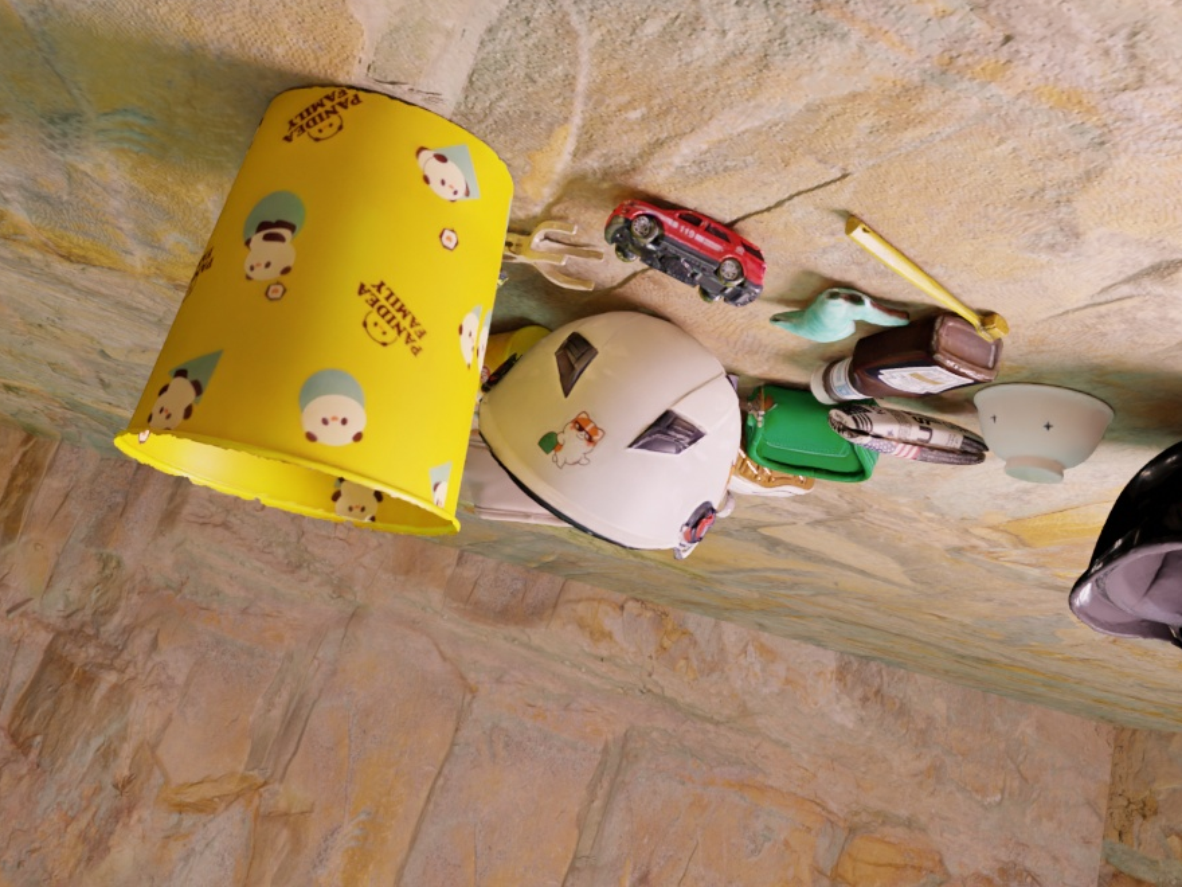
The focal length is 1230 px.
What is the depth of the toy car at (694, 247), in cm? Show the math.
Edge pixels: (610, 214), (763, 287)
Real size: about 12.0 cm
Size in the image = sqrt((763 - 610)^2 + (287 - 214)^2) = 170 px
Depth = focal length * real size / size in the image = 1230 * 12.0 / 170 = 86.8 cm
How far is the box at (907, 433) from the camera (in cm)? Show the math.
Edge pixels: (828, 418), (987, 452)
Real size: about 14.6 cm
Size in the image = sqrt((987 - 828)^2 + (452 - 418)^2) = 163 px
Depth = focal length * real size / size in the image = 1230 * 14.6 / 163 = 110.2 cm
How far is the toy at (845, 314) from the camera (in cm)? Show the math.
Edge pixels: (770, 320), (908, 322)
Real size: about 10.7 cm
Size in the image = sqrt((908 - 770)^2 + (322 - 320)^2) = 138 px
Depth = focal length * real size / size in the image = 1230 * 10.7 / 138 = 95.4 cm
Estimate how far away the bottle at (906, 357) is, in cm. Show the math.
Edge pixels: (810, 385), (1001, 340)
Real size: about 16.1 cm
Size in the image = sqrt((1001 - 810)^2 + (385 - 340)^2) = 196 px
Depth = focal length * real size / size in the image = 1230 * 16.1 / 196 = 101.0 cm
